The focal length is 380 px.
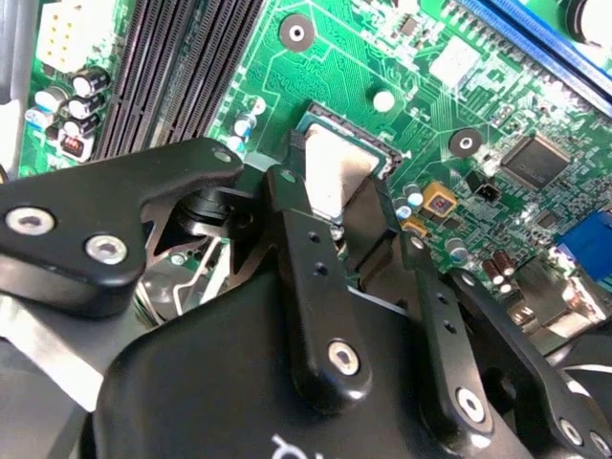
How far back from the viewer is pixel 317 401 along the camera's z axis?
6.3 centimetres

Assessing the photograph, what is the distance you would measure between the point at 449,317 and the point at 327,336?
1.54 inches

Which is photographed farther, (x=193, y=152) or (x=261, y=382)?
(x=193, y=152)

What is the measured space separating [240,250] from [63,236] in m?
0.06

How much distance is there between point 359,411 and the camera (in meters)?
0.07

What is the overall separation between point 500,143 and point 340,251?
81 millimetres

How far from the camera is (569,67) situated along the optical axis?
122mm

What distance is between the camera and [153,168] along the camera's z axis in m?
0.09

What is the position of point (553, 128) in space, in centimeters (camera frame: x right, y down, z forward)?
(9.4, -3.7, 14.1)

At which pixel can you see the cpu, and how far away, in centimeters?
(335, 159), 15.0 centimeters

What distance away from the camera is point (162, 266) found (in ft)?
0.70

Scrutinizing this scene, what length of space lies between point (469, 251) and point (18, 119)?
21.0 centimetres

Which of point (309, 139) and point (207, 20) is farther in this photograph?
point (309, 139)

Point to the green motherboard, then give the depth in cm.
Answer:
[316,67], 13.4 cm

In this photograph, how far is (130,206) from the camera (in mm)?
77

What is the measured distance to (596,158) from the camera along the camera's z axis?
0.482 feet

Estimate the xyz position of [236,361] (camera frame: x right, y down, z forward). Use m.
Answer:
(-0.011, 0.023, 0.064)

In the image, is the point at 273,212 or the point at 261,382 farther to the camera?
the point at 273,212

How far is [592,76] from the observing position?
12.1cm
